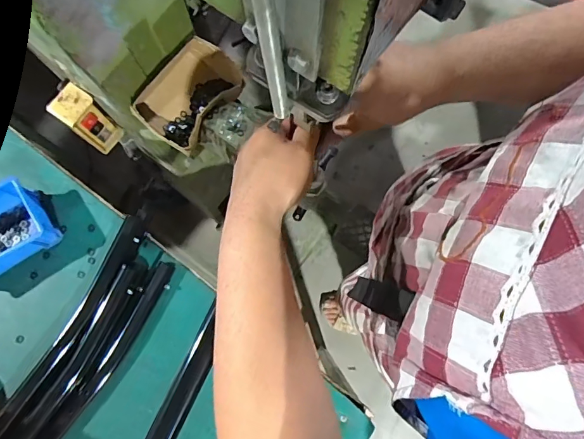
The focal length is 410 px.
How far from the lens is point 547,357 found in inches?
6.77

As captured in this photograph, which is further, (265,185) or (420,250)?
(420,250)

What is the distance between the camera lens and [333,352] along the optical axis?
4.321 ft

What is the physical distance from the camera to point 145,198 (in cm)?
143.4

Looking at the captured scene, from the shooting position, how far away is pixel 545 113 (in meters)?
0.244

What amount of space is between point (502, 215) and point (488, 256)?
2.7cm

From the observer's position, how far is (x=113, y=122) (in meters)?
0.634

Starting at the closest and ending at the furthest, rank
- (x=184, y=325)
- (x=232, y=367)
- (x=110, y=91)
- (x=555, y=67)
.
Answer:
(x=232, y=367)
(x=555, y=67)
(x=110, y=91)
(x=184, y=325)

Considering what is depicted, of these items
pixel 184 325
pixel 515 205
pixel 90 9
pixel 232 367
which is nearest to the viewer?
pixel 515 205

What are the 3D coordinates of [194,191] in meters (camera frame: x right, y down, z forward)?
(-0.259, -0.073, 1.098)

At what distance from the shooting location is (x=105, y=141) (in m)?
0.641

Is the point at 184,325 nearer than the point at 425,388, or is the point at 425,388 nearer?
the point at 425,388

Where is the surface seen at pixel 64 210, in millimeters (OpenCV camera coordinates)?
(-337, -13, 612)

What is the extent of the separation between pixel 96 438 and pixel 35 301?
0.208 metres

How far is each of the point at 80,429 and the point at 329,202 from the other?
0.914 metres

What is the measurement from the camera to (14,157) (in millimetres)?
635

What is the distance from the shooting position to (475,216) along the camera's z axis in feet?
0.802

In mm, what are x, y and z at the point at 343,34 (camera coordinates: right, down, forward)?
(22, -78, 174)

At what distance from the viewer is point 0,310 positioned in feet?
1.927

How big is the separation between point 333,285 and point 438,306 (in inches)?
45.56

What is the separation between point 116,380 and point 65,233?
0.224 meters

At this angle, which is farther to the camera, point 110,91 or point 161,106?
point 161,106

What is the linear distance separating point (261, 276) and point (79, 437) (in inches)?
17.82
